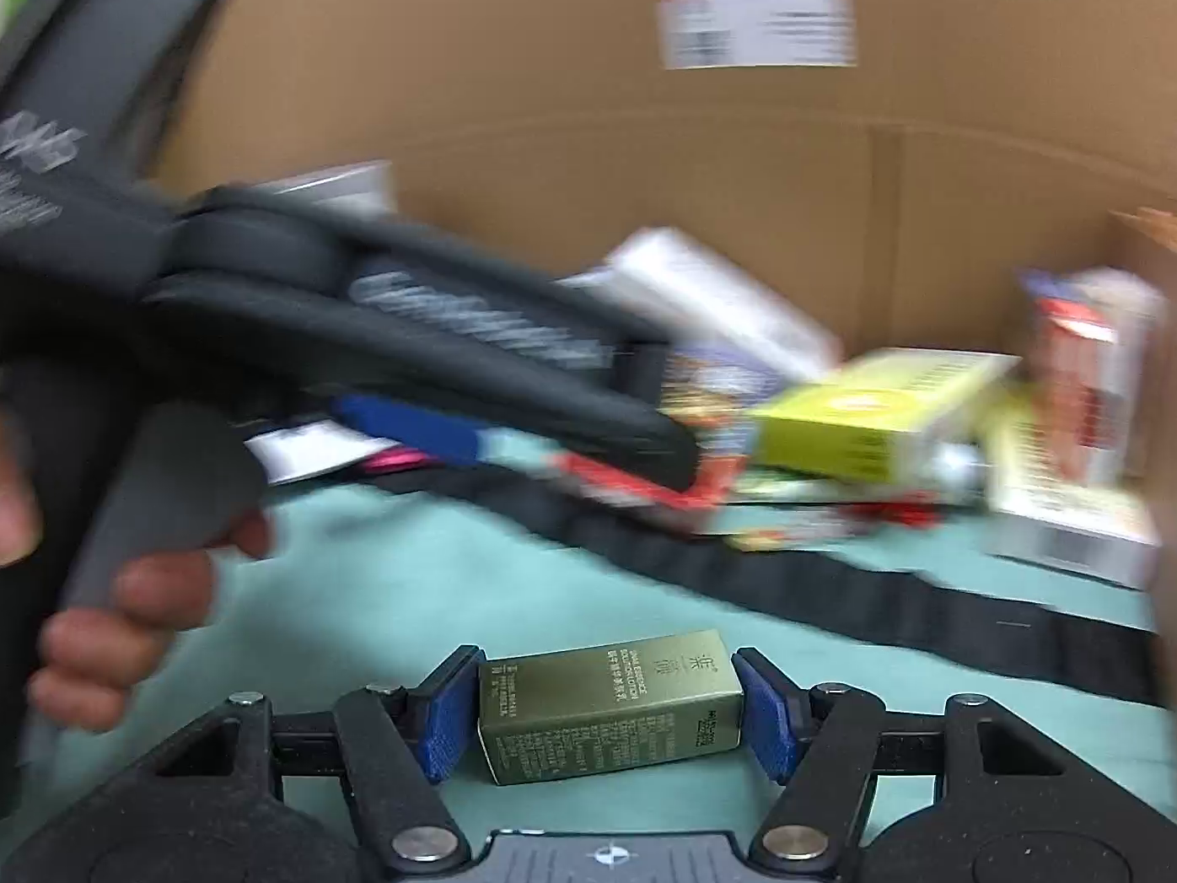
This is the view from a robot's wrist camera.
Is the teal cloth near (375,584) a place that the small olive-green box near (642,702) reaches by moving closer to the camera or farther from the camera? Farther
left or right: which way does the teal cloth near (375,584) go to reach the small olive-green box near (642,702)? Right
